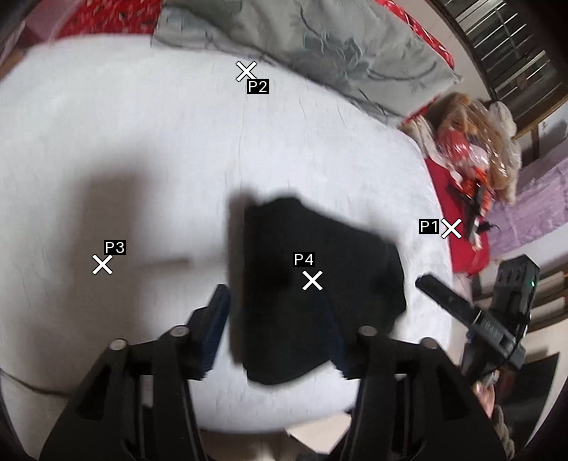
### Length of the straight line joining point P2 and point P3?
35 centimetres.

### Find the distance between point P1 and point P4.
68 centimetres.

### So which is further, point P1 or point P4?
Point P1.

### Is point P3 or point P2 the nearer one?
Point P3.

